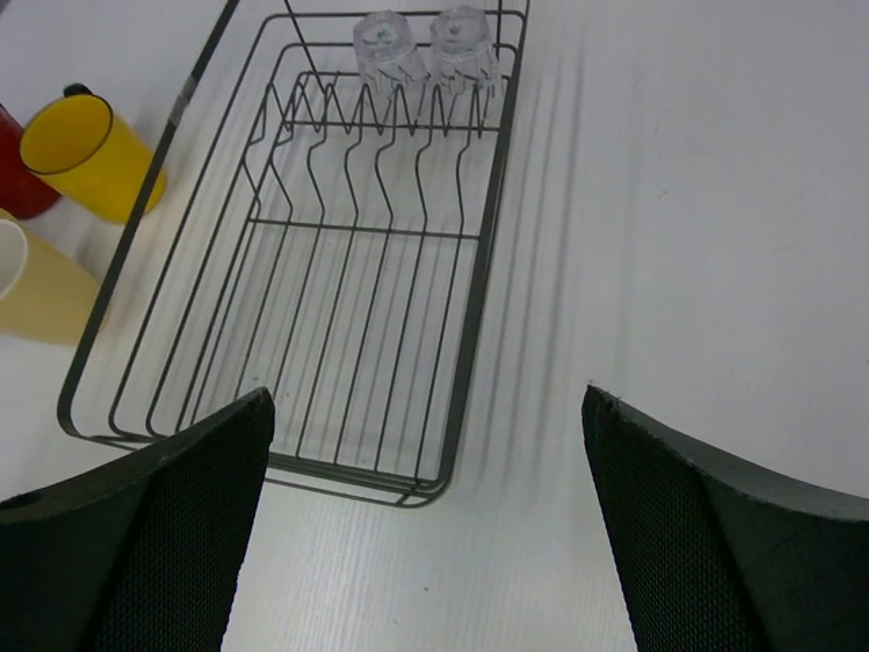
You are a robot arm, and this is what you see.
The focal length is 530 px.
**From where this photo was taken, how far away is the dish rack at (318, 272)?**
Estimated at 45.4 cm.

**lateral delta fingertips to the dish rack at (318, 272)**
For the dish rack at (318, 272): 9.3 cm to the left.

